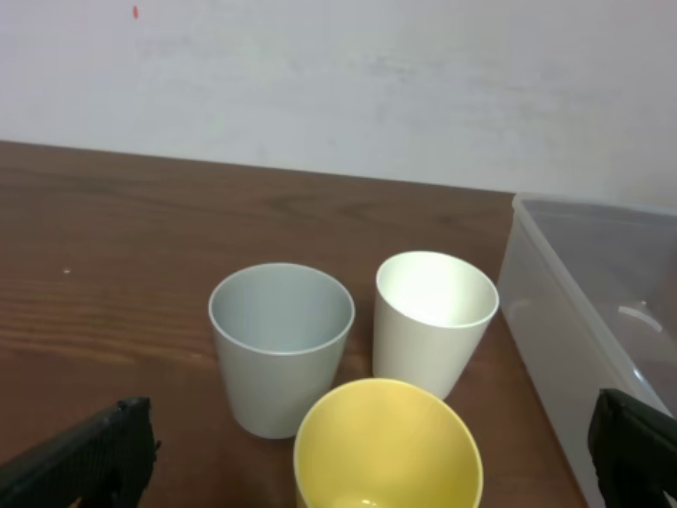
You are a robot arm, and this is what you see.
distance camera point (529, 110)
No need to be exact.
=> 0.55 m.
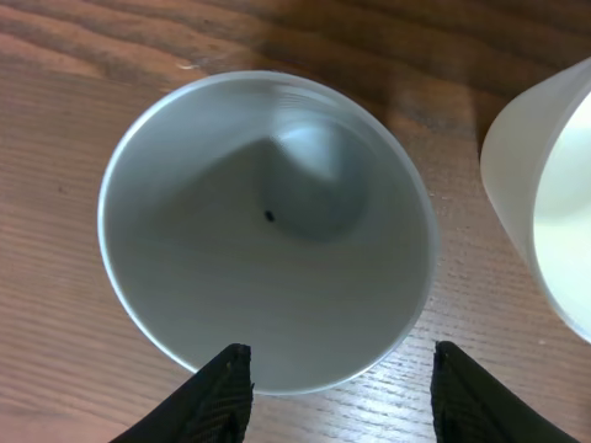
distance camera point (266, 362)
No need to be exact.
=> 0.11 m.
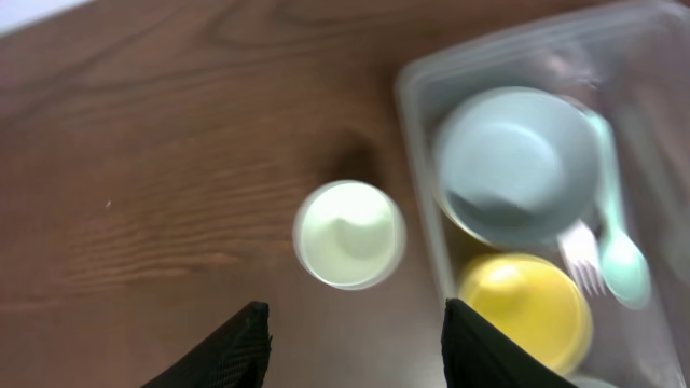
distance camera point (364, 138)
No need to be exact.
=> 0.34 m.
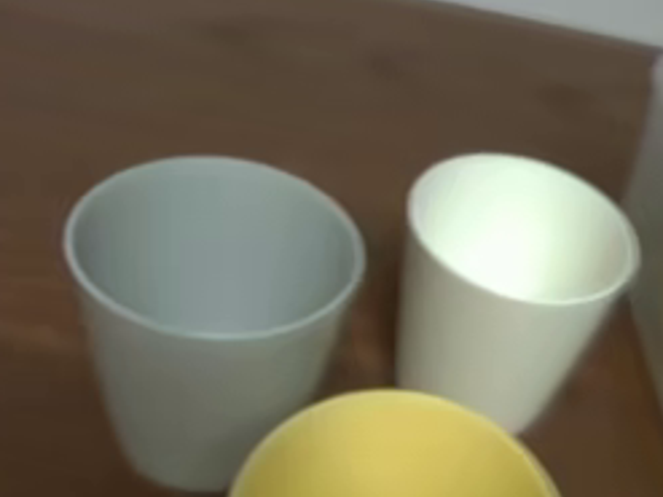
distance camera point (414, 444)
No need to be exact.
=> 0.22 m.
